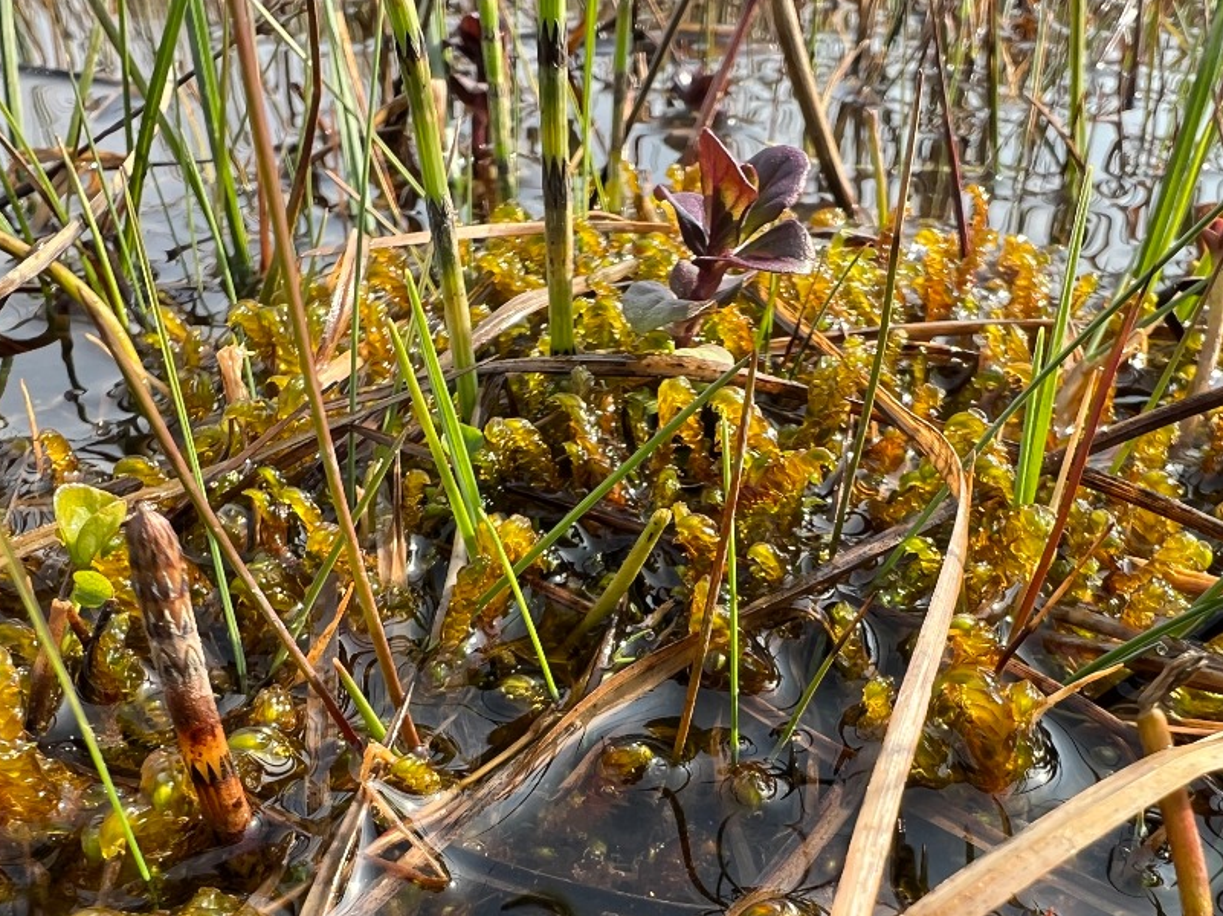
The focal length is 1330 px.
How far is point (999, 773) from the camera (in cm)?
15.7
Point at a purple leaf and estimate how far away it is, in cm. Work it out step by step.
Location: (722, 193)
Opposite edges: (707, 127), (729, 249)
Size in the image = sqrt((729 - 707)**2 + (249 - 127)**2) = 124 px
Actual size ~ 1.7 cm
Depth = focal length * actual size / size in the image = 1330 * 1.7 / 124 = 18.2 cm
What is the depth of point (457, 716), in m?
0.166
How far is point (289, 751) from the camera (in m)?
0.157
